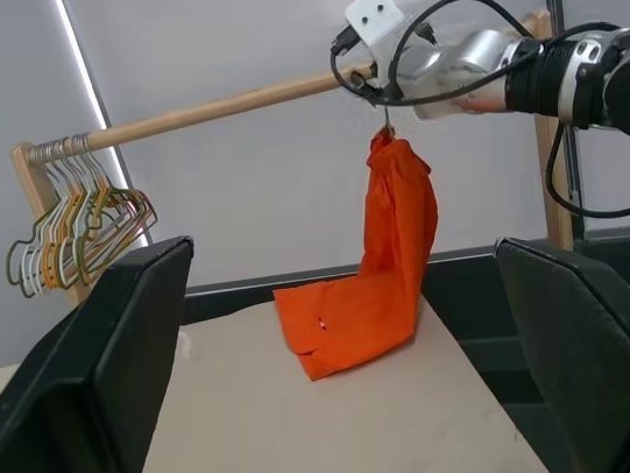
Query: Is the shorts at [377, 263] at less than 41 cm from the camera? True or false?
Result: false
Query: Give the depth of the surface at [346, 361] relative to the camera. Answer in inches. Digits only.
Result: 21.2
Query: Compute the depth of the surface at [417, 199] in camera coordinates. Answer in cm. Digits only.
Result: 57.7
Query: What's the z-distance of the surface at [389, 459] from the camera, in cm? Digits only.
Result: 38.7
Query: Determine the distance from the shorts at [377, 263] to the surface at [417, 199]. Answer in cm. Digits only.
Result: 14.8
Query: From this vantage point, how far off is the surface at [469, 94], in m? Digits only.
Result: 0.382
